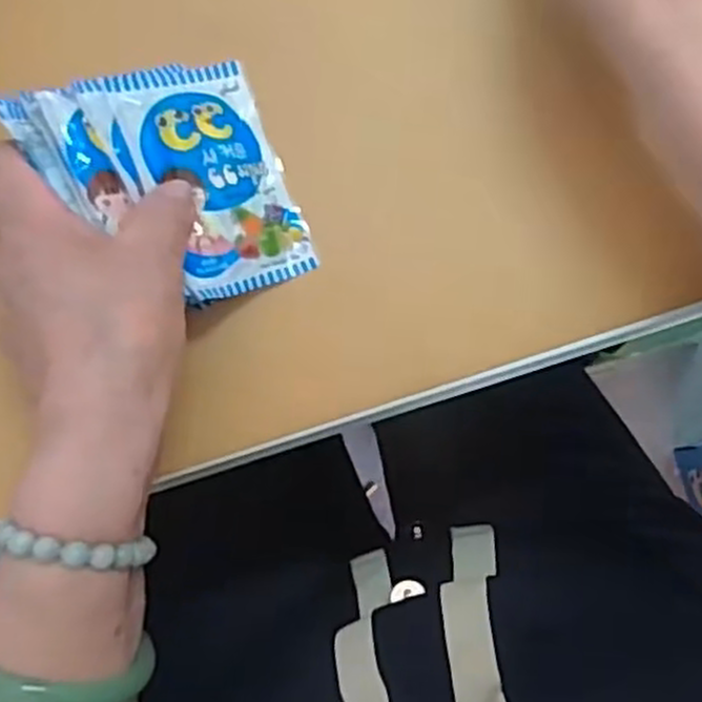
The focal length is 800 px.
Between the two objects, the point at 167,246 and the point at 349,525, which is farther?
the point at 349,525

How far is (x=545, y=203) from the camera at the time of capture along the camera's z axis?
16.65 inches

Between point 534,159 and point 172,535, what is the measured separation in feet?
1.002

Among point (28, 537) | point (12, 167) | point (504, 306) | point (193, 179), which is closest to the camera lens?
point (28, 537)

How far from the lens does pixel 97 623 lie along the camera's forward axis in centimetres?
32.4

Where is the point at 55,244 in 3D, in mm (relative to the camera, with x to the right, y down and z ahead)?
(-109, -40, 339)

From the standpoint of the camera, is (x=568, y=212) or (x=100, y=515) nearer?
(x=100, y=515)

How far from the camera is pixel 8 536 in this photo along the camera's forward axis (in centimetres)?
31.6

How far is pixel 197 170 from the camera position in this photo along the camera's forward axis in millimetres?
390

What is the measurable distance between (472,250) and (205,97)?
0.493ft

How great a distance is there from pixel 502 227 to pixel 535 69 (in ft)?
0.269

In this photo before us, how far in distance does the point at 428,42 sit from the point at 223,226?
14.8cm

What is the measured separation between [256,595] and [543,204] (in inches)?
11.43

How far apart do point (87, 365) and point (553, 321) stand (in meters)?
0.231

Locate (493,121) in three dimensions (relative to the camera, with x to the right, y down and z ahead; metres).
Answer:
(0.077, -0.121, 0.426)

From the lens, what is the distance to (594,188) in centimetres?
41.0

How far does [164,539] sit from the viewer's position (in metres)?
0.506

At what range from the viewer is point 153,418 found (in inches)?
12.93

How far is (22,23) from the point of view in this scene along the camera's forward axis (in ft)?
1.449

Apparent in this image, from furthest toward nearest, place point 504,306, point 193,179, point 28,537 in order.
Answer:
point 504,306
point 193,179
point 28,537

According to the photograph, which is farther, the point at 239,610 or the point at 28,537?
the point at 239,610

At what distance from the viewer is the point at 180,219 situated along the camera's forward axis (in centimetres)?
36.7

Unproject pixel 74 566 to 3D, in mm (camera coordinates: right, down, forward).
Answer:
(-98, 80, 316)
